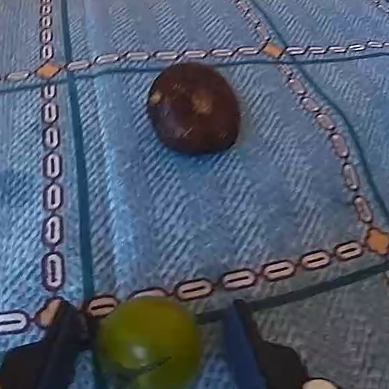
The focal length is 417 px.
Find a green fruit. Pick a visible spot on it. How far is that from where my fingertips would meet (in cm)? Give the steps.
Where the fingertips would meet: at (151, 313), depth: about 13.1 cm
Green fruit: at (149, 346), depth: about 10.3 cm
Ahead = object depth - fingertip depth = 10.3 - 13.1 = -2.8 cm
Right of the fingertips: about -0.1 cm
Down from the fingertips: about 0.2 cm
Total distance = sqrt(ahead^2 + right^2 + down^2) = sqrt((-2.8)^2 + (-0.1)^2 + 0.2^2) = 2.8 cm
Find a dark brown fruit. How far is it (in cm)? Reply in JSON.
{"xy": [194, 108], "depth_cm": 16.2}
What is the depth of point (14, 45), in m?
0.216
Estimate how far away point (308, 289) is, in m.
0.138
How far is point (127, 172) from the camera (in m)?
0.166
